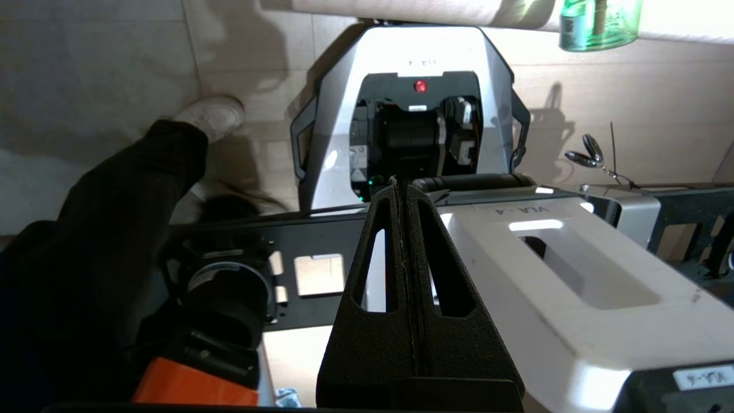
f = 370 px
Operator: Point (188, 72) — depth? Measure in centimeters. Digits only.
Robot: 100.5
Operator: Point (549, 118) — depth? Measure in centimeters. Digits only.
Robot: 119.0
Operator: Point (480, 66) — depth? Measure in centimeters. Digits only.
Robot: 86.1
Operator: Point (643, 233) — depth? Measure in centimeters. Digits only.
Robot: 46.1
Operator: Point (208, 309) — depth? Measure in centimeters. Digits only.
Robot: 34.9
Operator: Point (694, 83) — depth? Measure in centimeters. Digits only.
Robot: 118.8
